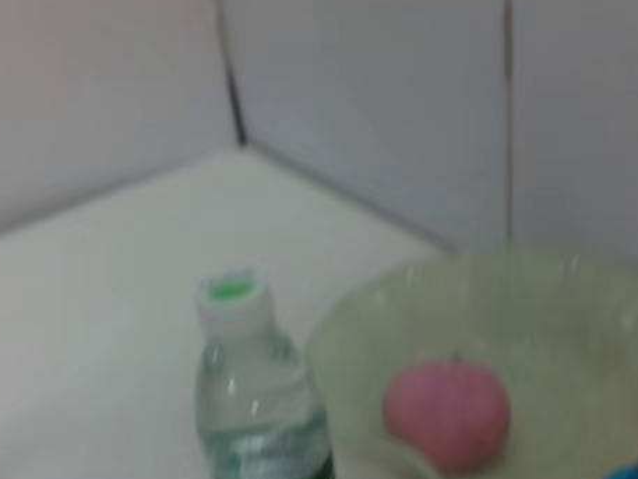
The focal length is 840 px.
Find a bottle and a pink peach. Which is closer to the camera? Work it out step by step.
Bottle: at (268, 462), depth ≈ 37.2 cm
Pink peach: at (447, 412), depth ≈ 44.5 cm
Comparison: 37.2 < 44.5
Closer to the camera: bottle
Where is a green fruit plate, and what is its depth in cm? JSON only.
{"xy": [587, 323], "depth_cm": 51.5}
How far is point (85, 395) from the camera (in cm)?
60.1
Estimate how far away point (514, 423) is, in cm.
49.4
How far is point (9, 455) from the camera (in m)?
0.563
